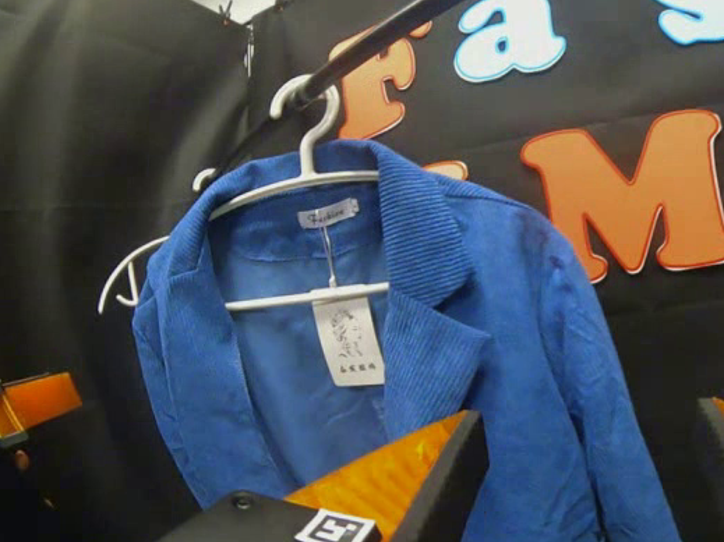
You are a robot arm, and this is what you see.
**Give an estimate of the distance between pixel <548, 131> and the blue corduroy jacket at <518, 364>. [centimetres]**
61.3 centimetres

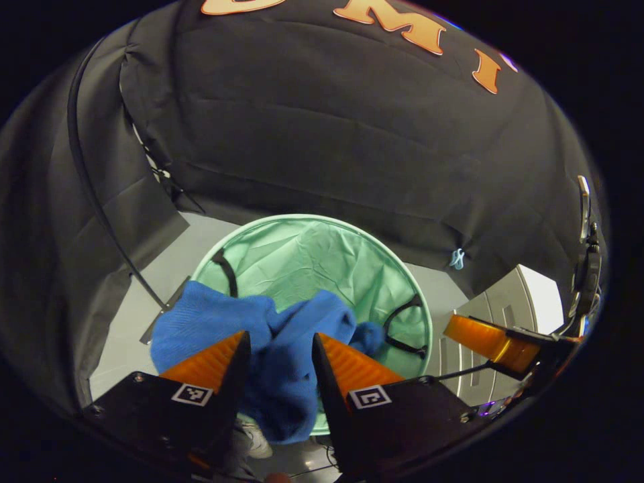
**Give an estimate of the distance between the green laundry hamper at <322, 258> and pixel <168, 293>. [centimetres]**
60.3 centimetres

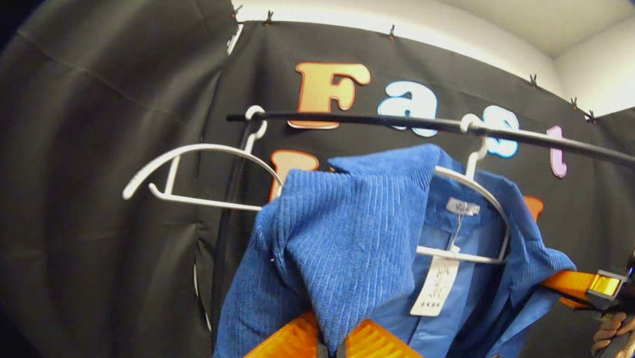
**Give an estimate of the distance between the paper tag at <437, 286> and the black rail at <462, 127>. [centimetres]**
22.2 centimetres

